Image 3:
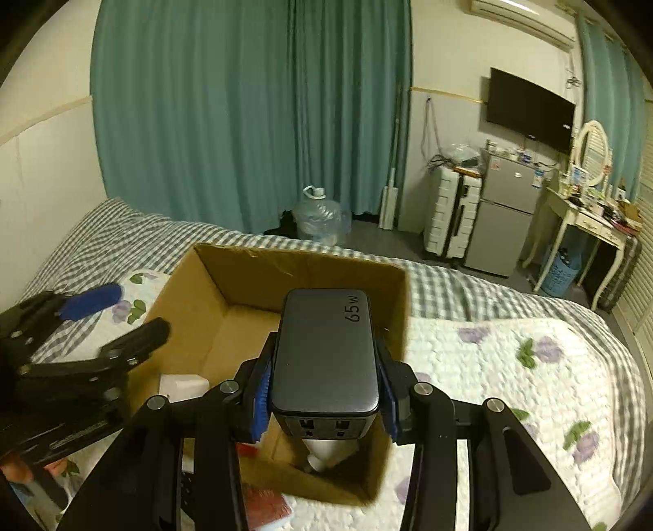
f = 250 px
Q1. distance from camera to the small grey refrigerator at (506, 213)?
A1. 125 centimeters

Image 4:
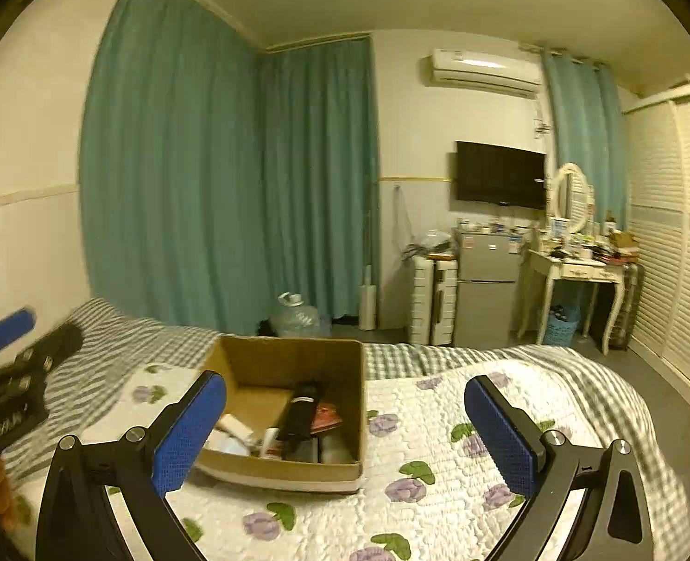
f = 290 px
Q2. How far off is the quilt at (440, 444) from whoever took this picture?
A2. 33 centimeters

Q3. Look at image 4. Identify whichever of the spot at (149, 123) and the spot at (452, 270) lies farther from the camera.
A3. the spot at (452, 270)

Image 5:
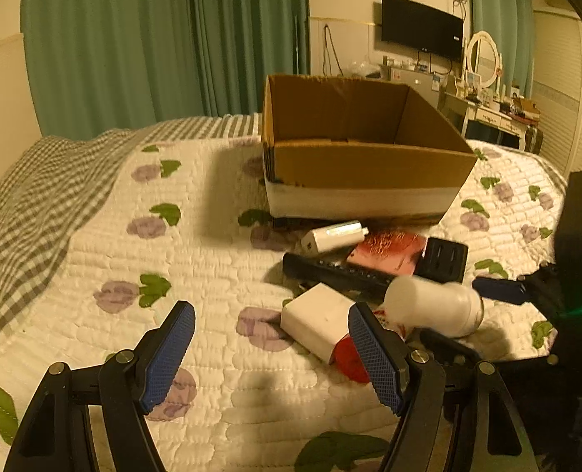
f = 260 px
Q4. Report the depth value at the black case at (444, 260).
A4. 20 centimeters

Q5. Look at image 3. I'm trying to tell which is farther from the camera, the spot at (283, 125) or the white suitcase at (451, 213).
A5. the spot at (283, 125)

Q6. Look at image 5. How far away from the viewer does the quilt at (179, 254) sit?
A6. 24 centimeters

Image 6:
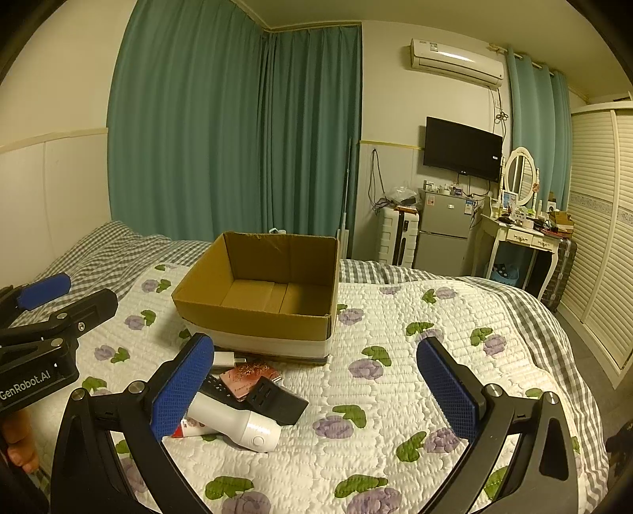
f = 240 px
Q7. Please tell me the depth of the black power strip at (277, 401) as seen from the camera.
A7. 24 centimeters

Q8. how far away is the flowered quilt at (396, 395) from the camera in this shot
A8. 28 centimeters

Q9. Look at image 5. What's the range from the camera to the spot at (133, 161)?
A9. 34 centimeters

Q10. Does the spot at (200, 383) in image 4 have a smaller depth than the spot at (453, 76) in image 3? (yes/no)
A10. yes

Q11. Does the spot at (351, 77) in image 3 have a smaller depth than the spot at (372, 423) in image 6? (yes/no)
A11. no

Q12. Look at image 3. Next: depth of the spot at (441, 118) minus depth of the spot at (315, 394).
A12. 134 centimeters

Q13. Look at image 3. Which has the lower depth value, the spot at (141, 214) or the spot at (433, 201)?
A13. the spot at (141, 214)

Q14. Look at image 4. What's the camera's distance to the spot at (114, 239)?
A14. 92 centimeters

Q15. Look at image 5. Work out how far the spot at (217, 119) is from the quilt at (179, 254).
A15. 38 centimeters

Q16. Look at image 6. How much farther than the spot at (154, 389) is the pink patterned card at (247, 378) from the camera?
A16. 23 centimeters

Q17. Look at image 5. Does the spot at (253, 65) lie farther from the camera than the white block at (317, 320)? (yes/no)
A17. yes

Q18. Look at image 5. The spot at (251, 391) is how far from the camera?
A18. 15 centimeters

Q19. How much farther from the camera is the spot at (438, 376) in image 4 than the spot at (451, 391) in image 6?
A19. 38 centimeters

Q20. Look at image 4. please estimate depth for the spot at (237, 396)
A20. 43 centimeters

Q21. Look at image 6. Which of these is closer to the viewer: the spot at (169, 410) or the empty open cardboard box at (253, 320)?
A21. the spot at (169, 410)

